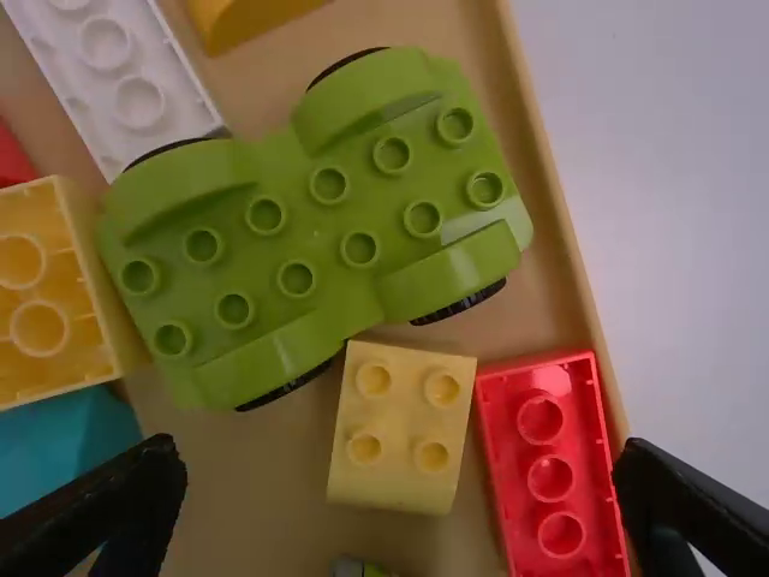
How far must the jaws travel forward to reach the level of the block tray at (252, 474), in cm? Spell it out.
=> Three centimetres
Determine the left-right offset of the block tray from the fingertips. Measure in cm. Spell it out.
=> Left by four centimetres
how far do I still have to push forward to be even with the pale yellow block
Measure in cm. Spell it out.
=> Two centimetres
